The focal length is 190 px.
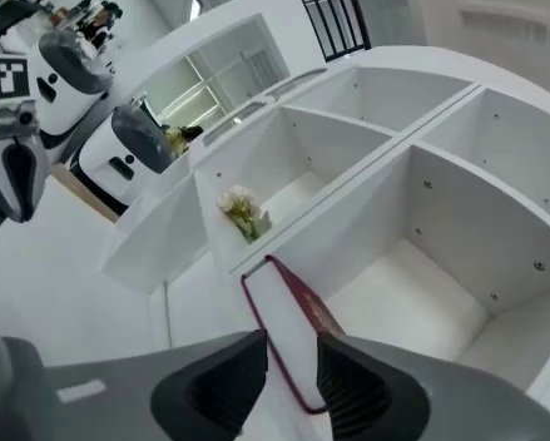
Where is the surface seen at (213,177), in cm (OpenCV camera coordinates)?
(-18.2, -13.0, 55.4)

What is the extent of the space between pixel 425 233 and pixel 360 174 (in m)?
0.201

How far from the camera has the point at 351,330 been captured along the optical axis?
0.314 m

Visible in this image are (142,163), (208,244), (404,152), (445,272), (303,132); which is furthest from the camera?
(142,163)

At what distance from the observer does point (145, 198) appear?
679 mm

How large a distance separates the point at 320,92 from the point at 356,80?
0.153 meters

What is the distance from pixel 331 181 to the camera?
1.839ft

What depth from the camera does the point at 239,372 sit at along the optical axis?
0.067 meters

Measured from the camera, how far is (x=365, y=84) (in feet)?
1.751

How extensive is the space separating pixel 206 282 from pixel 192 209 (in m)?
0.240

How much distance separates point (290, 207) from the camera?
0.597m

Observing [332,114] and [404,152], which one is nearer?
[404,152]

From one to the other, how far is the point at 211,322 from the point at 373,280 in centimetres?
44.8

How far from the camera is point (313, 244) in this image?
0.246 metres

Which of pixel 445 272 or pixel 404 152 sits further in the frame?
pixel 445 272

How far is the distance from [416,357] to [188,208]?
620 mm

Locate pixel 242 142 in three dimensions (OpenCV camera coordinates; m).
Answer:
(-0.095, -0.226, 0.533)

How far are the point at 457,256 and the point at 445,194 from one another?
122mm

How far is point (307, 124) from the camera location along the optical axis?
459mm

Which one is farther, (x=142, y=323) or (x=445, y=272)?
(x=142, y=323)

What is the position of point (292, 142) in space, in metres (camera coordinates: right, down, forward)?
(0.053, -0.251, 0.587)

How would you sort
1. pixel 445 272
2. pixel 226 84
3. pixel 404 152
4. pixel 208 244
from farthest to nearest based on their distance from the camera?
1. pixel 226 84
2. pixel 208 244
3. pixel 445 272
4. pixel 404 152

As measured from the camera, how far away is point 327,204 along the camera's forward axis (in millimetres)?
223
